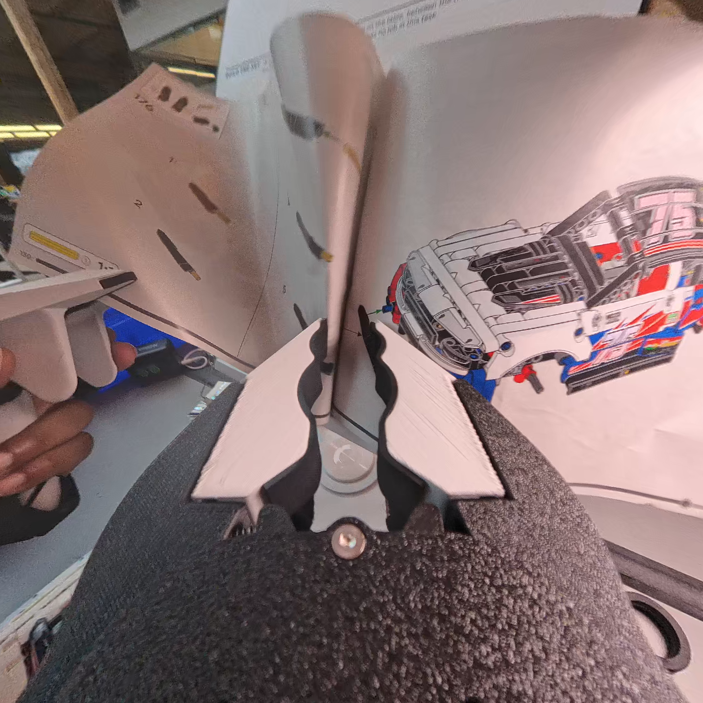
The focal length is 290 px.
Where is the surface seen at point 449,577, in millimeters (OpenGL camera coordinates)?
(16, -36, -47)

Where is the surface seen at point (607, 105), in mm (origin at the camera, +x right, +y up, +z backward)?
(94, 91, -109)

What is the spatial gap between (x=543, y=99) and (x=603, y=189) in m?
0.042

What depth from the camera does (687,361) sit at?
0.126m

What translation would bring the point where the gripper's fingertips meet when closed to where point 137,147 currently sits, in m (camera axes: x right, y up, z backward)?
(-0.117, 0.098, -0.009)

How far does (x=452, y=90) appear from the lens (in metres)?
0.126

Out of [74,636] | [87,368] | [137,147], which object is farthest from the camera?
[87,368]

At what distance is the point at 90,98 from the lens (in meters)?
4.815

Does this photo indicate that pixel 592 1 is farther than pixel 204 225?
No

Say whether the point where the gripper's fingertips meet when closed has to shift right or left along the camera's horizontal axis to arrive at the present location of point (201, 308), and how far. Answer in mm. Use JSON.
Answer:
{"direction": "left", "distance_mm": 94}

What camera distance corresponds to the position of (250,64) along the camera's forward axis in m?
0.230

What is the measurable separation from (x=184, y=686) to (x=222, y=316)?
0.583ft

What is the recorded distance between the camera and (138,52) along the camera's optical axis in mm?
4514

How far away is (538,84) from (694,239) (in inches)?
3.42

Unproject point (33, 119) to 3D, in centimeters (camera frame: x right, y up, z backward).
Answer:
(-489.2, 356.3, -453.7)

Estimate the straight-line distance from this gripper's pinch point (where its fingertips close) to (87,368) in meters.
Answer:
0.168

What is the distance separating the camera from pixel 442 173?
0.134 m

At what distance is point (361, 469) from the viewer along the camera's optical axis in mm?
338

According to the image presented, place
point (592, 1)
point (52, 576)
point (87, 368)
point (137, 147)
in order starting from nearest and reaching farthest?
point (592, 1) → point (137, 147) → point (87, 368) → point (52, 576)

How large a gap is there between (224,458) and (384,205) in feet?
0.452

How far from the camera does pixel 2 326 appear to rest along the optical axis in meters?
0.148

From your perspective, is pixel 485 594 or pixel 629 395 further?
pixel 629 395

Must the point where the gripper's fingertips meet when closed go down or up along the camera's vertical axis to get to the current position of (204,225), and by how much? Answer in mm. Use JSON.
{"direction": "up", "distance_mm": 61}

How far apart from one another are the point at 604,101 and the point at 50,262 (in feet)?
0.869

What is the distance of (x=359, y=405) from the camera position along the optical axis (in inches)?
7.08

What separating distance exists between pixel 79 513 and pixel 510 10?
55.1 centimetres

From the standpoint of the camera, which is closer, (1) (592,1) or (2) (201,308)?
(1) (592,1)
